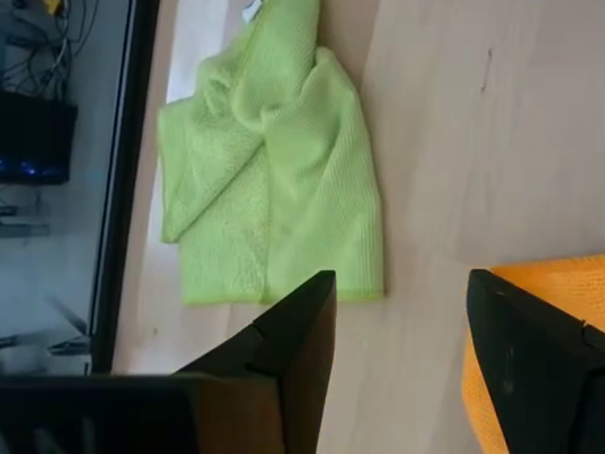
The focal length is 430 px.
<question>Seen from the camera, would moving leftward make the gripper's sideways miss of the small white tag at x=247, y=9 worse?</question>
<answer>No.</answer>
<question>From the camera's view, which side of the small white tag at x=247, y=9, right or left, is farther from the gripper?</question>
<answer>Left.</answer>
